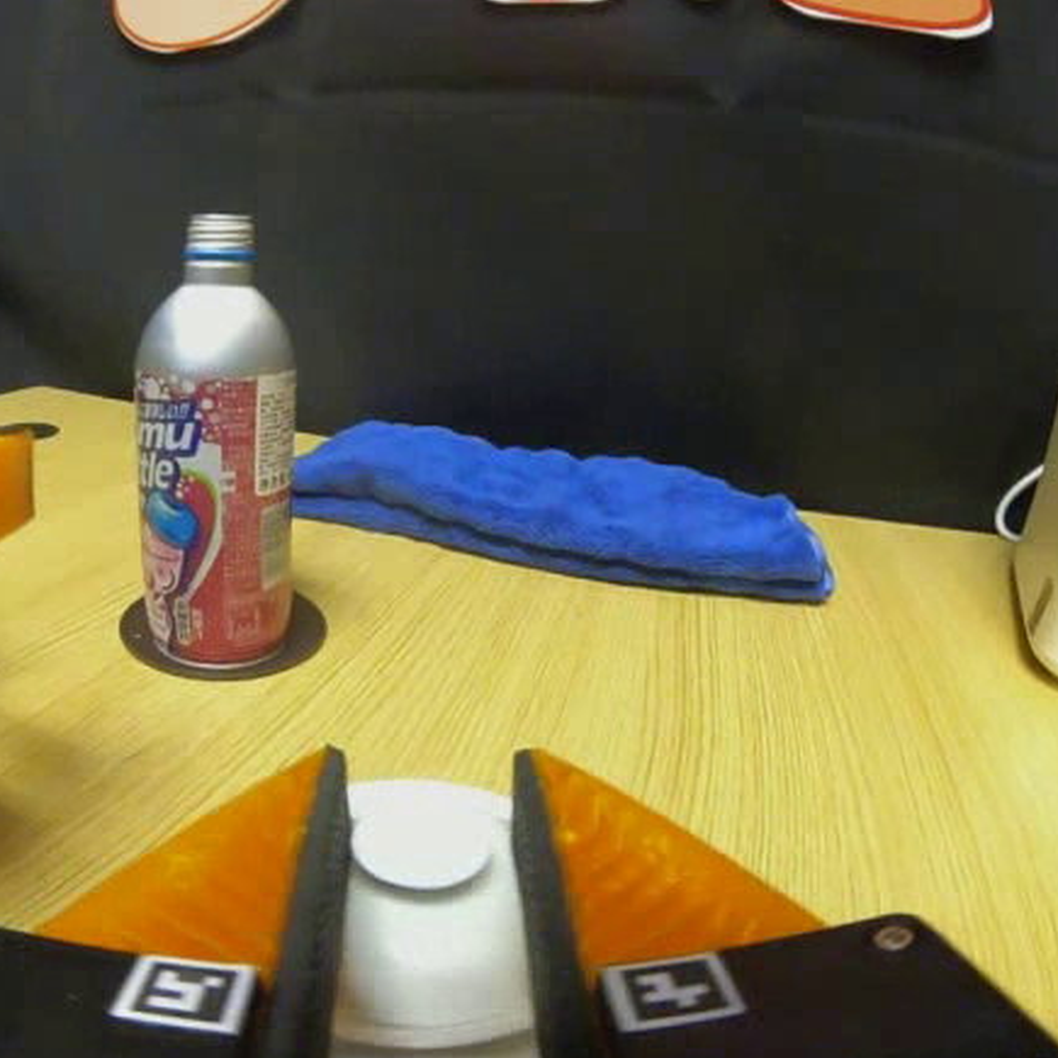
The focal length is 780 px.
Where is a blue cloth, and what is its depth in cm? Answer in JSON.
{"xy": [614, 519], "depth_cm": 45.2}
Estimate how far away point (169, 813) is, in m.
0.21
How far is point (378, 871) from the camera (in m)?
0.11
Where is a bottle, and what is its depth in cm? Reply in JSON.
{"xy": [212, 361], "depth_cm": 26.9}
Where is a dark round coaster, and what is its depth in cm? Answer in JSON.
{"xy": [310, 621], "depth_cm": 35.7}
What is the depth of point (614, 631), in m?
0.36
